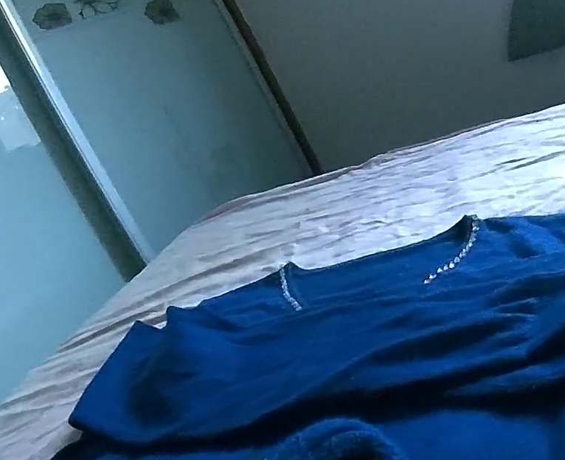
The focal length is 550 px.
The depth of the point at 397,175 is 0.68m.
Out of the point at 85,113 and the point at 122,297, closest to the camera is the point at 122,297.
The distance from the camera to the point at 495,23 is 1.35m.
